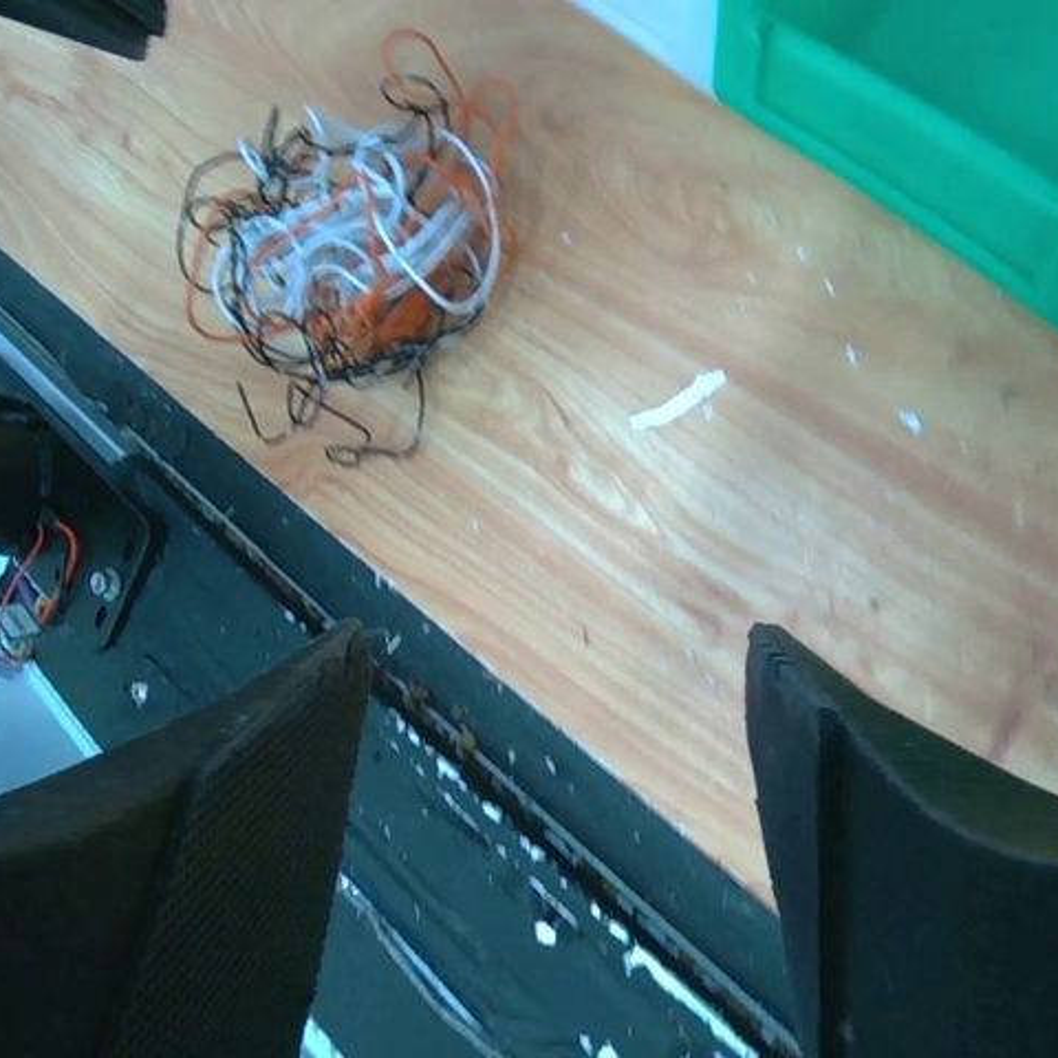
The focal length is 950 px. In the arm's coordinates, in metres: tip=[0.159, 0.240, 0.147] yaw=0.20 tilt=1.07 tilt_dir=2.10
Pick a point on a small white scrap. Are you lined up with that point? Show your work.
Small white scrap: pixel (706, 384)
Spot straight below the gripper: (824, 641)
Gap right in the picture ≈ -0.034 m
Gap up in the picture ≈ 0.077 m
Picture right, in the arm's axes = (cos(yaw), sin(yaw)) = (cos(0.20), sin(0.20)) = (0.980, 0.199)
Picture up, in the arm's axes = (-sin(yaw), cos(yaw)) = (-0.199, 0.980)
Move = gap right · picture right + gap up · picture up = -0.034 · (0.980, 0.199) + 0.077 · (-0.199, 0.980) = (-0.049, 0.069) m
Target = tip + move = (0.159, 0.240) + (-0.049, 0.069) = (0.110, 0.309) m
Length of the move = √((-0.049)² + 0.069²) = 0.085 m
Lined up (within 0.02 m)? 0.085 ≥ 0.02, so no
